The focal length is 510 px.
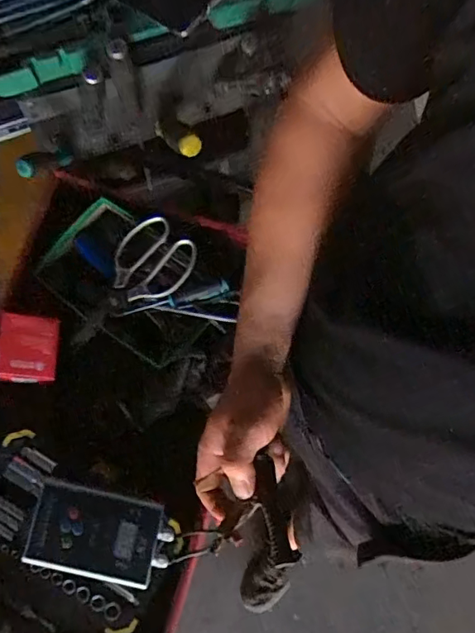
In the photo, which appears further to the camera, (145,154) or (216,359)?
(145,154)

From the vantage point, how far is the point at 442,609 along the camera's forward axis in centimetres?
126.4

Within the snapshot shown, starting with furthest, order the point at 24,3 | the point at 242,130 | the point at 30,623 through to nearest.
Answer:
1. the point at 242,130
2. the point at 24,3
3. the point at 30,623

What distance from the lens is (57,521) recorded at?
53.9 centimetres

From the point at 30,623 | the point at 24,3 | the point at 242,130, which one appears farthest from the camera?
the point at 242,130

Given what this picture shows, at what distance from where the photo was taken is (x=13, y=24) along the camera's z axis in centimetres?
63.2

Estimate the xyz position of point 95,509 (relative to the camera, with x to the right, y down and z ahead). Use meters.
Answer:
(-0.163, 0.222, 0.551)

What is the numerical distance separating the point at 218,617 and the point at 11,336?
987 millimetres

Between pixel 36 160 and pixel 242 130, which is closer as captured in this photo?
pixel 36 160

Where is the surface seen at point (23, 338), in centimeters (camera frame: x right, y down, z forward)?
(-27.0, 2.9, 61.8)

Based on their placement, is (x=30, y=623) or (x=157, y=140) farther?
(x=157, y=140)

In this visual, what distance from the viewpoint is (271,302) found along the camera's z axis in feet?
1.440

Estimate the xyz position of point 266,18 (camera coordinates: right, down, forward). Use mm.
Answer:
(31, -359, 660)

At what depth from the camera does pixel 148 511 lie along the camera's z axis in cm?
56.0

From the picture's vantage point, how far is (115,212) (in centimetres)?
70.3

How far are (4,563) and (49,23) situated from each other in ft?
2.156

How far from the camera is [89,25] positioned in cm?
64.2

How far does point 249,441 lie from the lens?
15.65 inches

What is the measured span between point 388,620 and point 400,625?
0.106 feet

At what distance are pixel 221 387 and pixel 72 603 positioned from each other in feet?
1.059

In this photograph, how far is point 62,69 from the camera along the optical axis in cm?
63.7

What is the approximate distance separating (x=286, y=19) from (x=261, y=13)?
4.4 centimetres

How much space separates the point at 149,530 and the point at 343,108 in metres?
0.463
